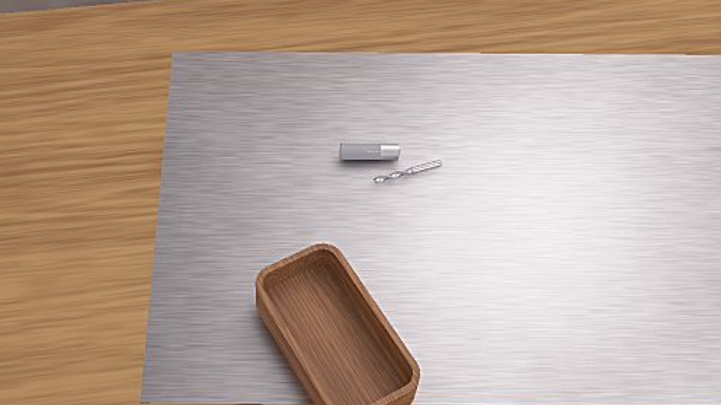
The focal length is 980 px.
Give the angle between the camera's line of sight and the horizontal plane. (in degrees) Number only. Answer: 55
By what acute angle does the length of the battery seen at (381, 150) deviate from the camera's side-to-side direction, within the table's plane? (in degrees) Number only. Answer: 3
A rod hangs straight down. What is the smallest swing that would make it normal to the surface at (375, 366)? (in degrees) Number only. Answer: 0
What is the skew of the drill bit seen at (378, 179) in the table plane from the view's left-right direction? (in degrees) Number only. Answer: 21
